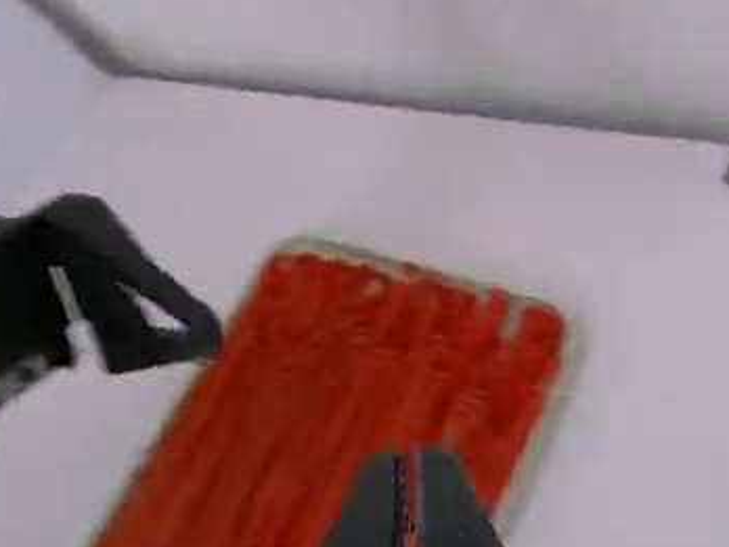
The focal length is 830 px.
The range from the camera to the spot at 392,541 is 2.9 inches.
The vector from the spot at 191,40 to the spot at 258,193 has a length of 8.3 inches.
The direct distance between the spot at 26,309 and the spot at 369,3 works out to 15.1 inches.
Looking through the camera, the spot at 160,395 is about 24.4 inches away.
The spot at 191,40 lies at roughly 31.5 inches from the camera.
The distance from the camera to the spot at 26,309 is 11.7 inches.
